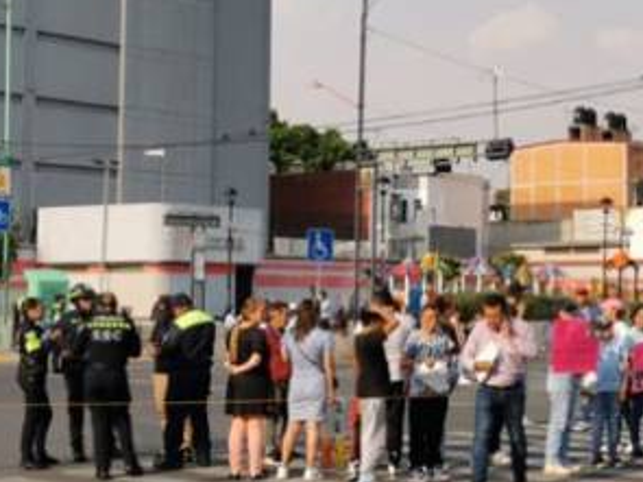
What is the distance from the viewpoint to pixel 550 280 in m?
75.7

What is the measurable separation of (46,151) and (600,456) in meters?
60.6

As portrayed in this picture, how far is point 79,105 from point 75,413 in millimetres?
60702

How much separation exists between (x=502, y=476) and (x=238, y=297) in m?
48.5

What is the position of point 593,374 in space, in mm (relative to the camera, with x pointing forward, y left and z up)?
(15536, -2834, -1397)

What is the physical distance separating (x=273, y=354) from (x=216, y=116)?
6641 centimetres

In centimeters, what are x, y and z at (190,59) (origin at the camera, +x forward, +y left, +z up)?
(8014, 672, 947)

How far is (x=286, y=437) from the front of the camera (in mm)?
15095

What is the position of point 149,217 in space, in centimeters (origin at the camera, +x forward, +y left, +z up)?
(6137, 672, 97)

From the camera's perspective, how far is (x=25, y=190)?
73.0 m

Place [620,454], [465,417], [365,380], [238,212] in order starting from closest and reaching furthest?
1. [365,380]
2. [620,454]
3. [465,417]
4. [238,212]

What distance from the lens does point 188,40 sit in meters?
80.2

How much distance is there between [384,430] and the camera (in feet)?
45.7

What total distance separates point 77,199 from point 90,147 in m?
2.68

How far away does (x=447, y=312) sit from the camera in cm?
1562

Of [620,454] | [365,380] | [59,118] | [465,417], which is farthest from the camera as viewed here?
[59,118]

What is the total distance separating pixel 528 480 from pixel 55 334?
6753 millimetres

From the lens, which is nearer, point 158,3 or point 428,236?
point 428,236

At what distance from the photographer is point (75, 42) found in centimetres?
7579

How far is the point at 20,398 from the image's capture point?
1055 inches

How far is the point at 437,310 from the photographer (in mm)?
14844

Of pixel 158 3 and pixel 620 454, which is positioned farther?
pixel 158 3

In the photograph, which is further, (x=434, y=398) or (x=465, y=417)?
(x=465, y=417)
